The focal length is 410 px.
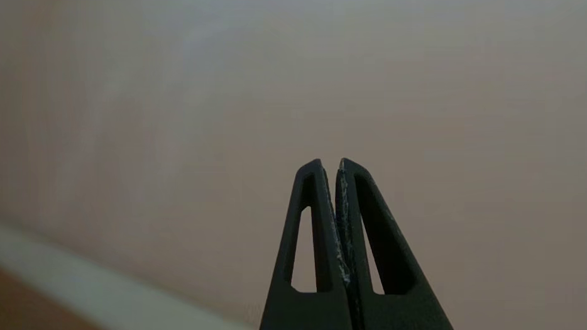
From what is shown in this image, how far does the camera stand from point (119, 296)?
90.5 centimetres

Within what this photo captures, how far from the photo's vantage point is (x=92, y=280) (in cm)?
98.1

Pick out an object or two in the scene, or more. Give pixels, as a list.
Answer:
- blurred pinkish wall (403,86)

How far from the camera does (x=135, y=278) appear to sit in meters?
0.907

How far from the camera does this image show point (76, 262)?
1.059 m

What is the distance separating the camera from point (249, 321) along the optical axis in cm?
70.3

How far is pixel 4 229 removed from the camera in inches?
54.20

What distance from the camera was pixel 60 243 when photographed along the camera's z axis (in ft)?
3.917
